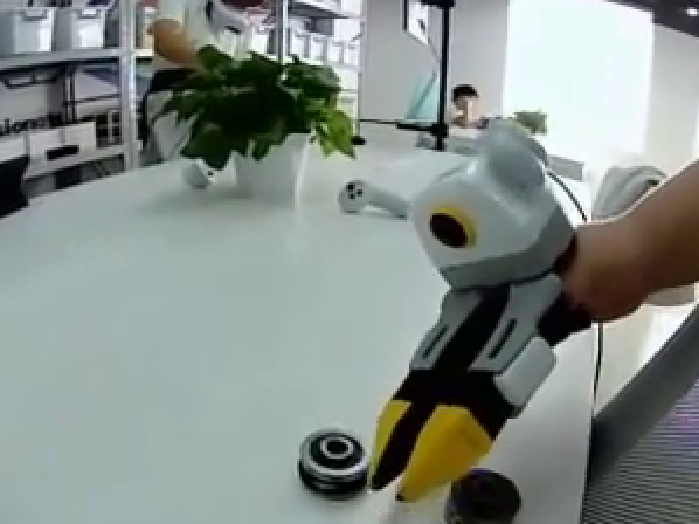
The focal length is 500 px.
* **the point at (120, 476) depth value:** 25.3cm
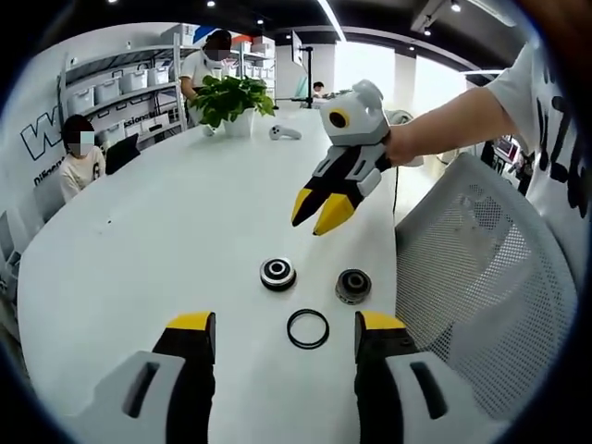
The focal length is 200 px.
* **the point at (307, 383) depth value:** 14.2cm
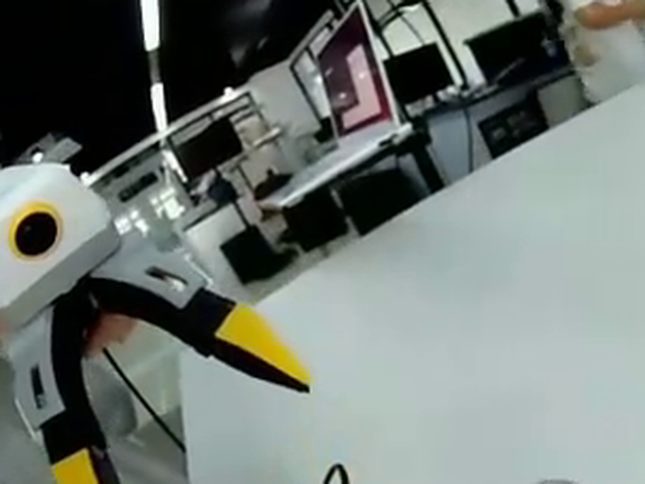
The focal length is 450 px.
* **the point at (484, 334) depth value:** 29.1cm
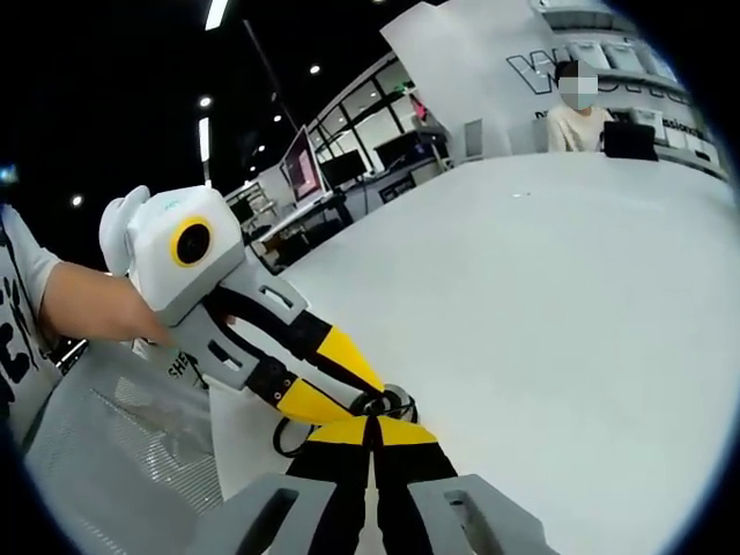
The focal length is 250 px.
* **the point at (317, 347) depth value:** 13.7cm
